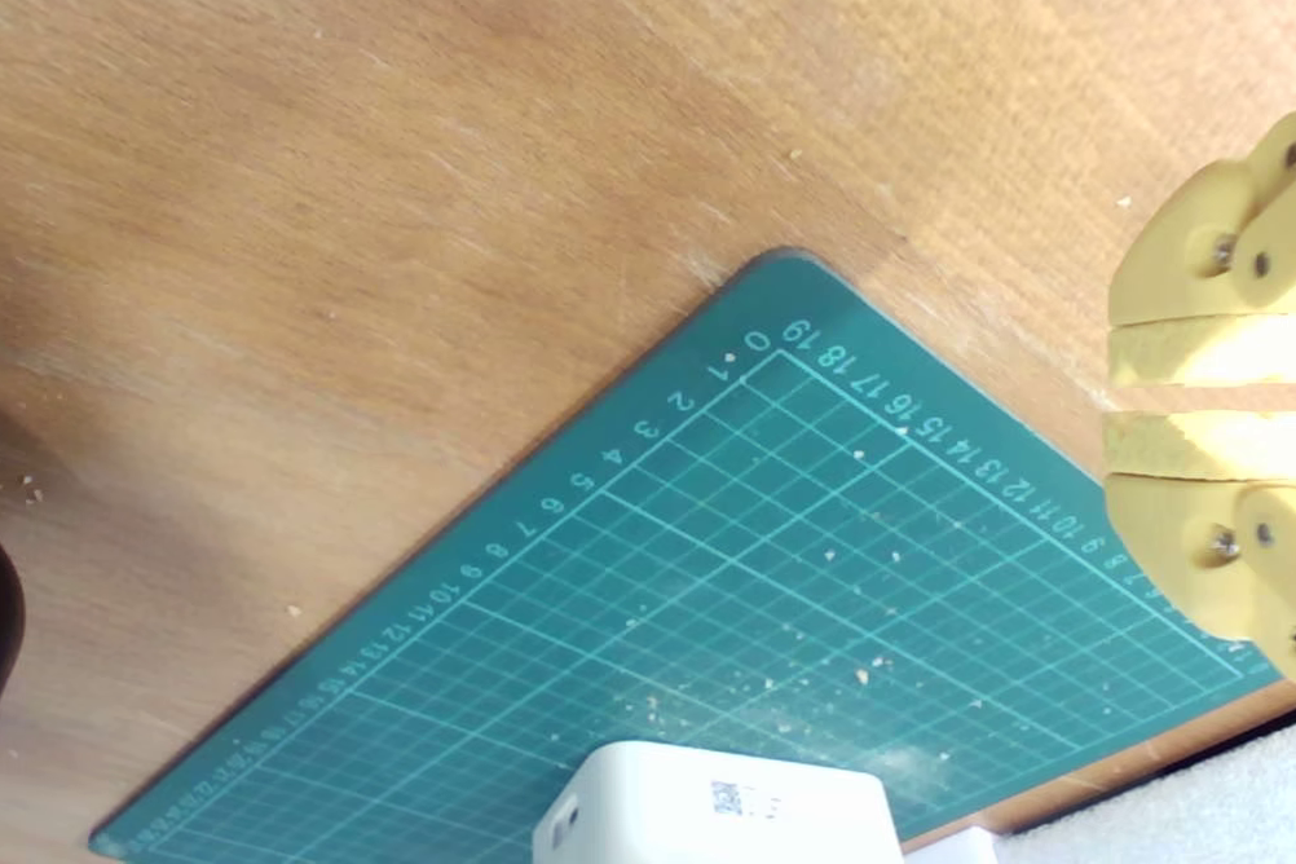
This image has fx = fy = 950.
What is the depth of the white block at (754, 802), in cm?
41.0
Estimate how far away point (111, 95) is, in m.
0.202
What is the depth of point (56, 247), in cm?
22.8
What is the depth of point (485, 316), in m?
0.245
